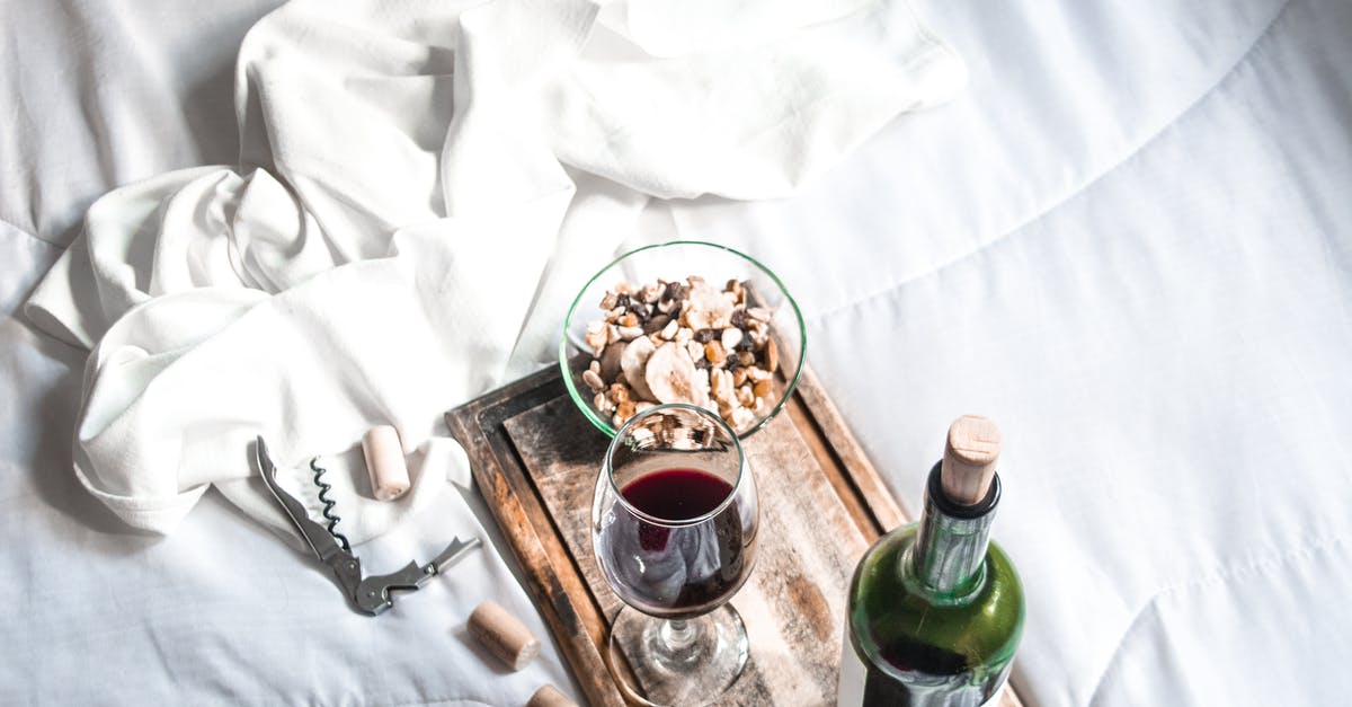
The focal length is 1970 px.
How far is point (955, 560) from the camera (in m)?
0.846
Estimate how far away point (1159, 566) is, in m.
1.066
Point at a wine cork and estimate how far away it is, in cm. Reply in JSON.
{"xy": [969, 459], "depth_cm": 78.2}
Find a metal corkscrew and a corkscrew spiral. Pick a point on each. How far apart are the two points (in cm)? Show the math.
Metal corkscrew: at (340, 549), depth: about 107.5 cm
Corkscrew spiral: at (327, 504), depth: about 108.7 cm
Offset across the image: about 2.5 cm
Depth offset = 108.7 - 107.5 = 1.2 cm
Distance = sqrt(offset across the image^2 + depth offset^2) = sqrt(2.5^2 + 1.2^2) = 2.8 cm
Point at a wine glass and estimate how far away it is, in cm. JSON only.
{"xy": [676, 553], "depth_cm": 90.5}
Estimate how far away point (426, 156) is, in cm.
118.0
